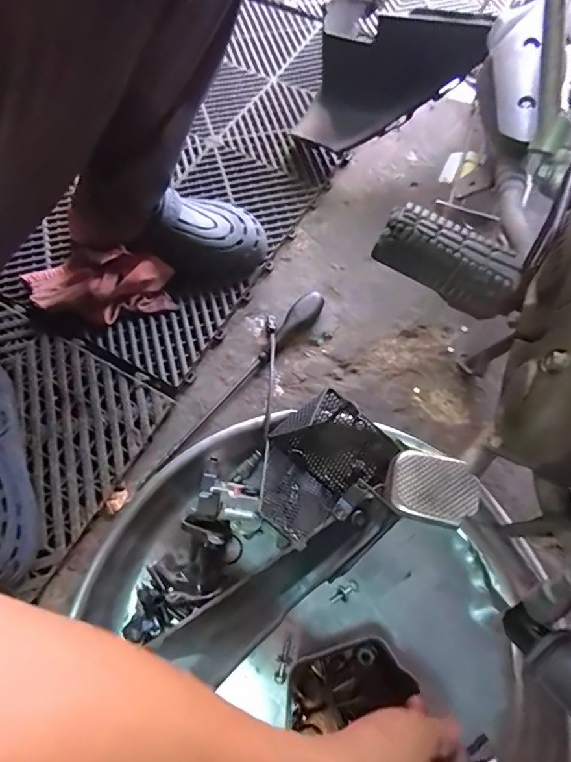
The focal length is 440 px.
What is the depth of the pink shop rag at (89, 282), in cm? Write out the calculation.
Edge pixels: (20, 277), (172, 277)
Physical size parallel to the image plane ≈ 19.7 cm
Size in pixels = 172 − 20 = 152 px
Distance = focal length × physical size ÷ size in pixels = 440 × 19.7 ÷ 152 = 57.0 cm
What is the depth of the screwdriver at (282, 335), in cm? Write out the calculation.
Edge pixels: (146, 477), (323, 307)
Physical size parallel to the image plane ≈ 31.3 cm
Size in pixels = √((323 − 146)² + (477 − 307)²) = 245 px
Distance = focal length × physical size ÷ size in pixels = 440 × 31.3 ÷ 245 = 56.2 cm
